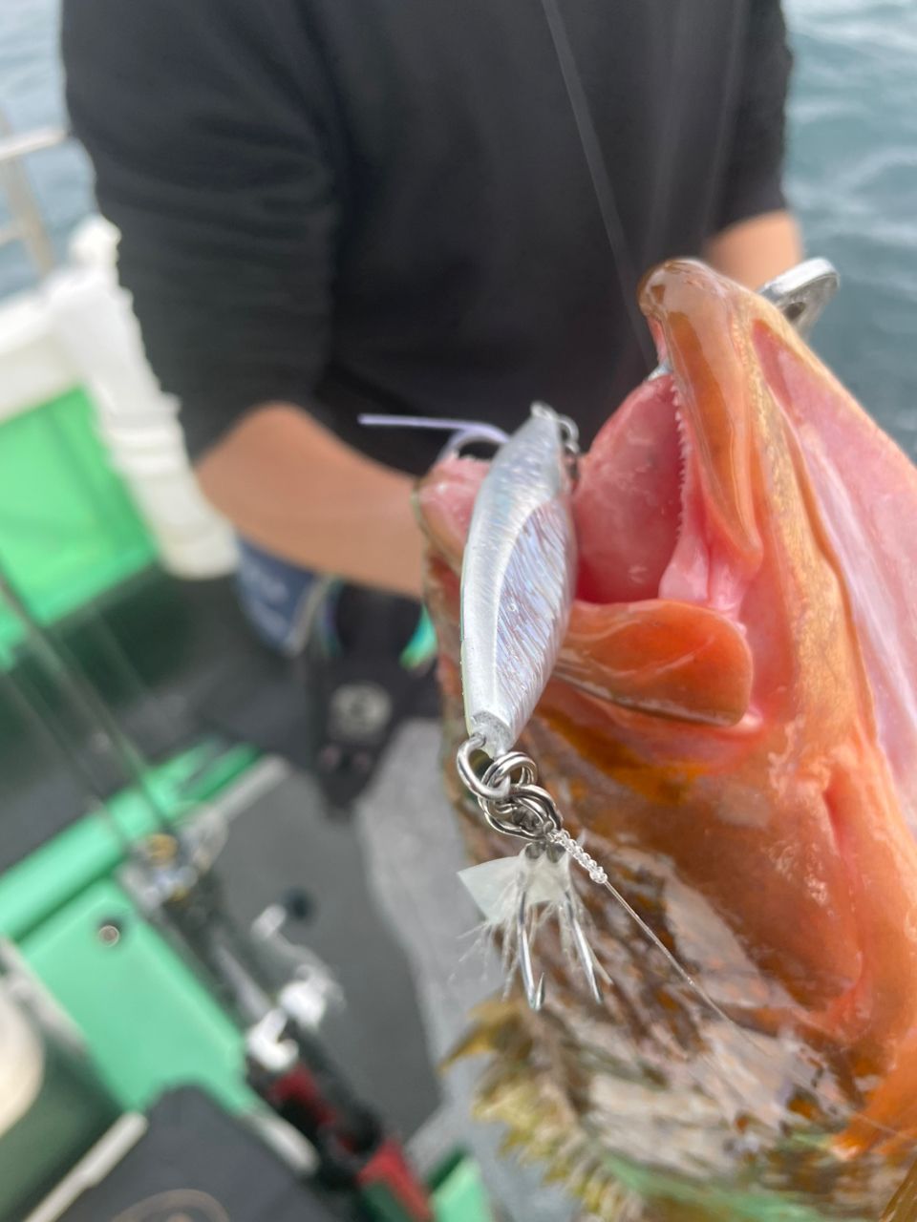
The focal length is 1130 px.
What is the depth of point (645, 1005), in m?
0.405
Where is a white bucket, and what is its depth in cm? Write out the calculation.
Position in the image: (136, 413)
Edges: (84, 235), (204, 575)
Apparent size = √((204 - 84)² + (575 - 235)²) = 361 px
Actual size ≈ 36.0 cm
Depth = focal length × actual size / apparent size = 1130 × 36.0 / 361 = 112.7 cm
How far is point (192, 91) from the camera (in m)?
0.561
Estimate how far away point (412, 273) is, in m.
0.659
